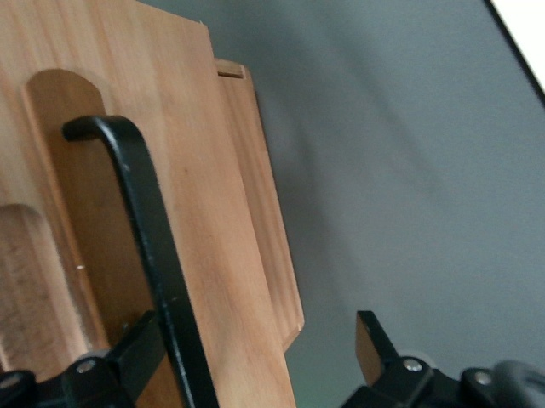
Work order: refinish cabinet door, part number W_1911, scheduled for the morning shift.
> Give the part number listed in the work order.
The part number is W_1911.
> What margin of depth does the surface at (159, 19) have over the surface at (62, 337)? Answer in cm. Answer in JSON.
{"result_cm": 6}
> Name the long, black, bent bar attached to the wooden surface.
A handle
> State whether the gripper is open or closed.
Open
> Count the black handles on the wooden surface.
One
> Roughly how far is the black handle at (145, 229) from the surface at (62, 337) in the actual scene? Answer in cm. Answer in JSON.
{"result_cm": 6}
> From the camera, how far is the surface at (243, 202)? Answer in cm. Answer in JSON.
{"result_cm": 23}
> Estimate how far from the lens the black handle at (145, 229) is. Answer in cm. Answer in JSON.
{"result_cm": 11}
